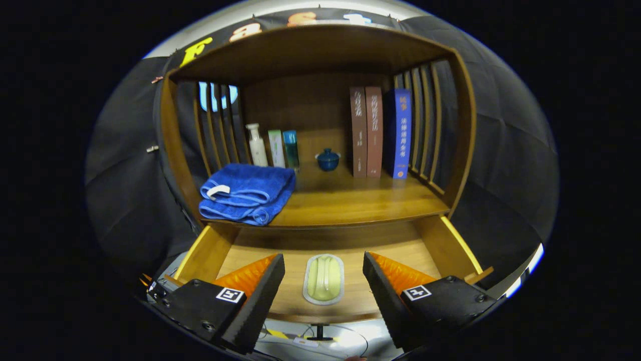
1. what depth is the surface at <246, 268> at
0.103 m
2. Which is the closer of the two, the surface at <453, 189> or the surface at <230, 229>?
the surface at <453, 189>
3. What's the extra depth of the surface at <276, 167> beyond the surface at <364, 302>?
0.148 m
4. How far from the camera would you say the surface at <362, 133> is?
0.361 m
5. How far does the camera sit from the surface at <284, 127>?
0.499 m
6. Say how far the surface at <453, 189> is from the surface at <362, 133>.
0.247 m
